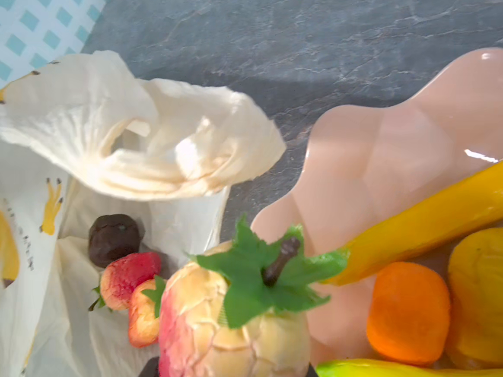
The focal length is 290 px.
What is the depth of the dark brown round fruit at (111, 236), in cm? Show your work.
Real size ≈ 5.4 cm
Opposite edges: (102, 216), (122, 257)
Size in the image = √((122 − 102)² + (257 − 216)²) = 46 px
Depth = focal length × real size ÷ size in the image = 290 × 5.4 ÷ 46 = 34.0 cm
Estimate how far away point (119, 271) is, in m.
0.32
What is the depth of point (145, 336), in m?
0.28
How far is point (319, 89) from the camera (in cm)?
32.2
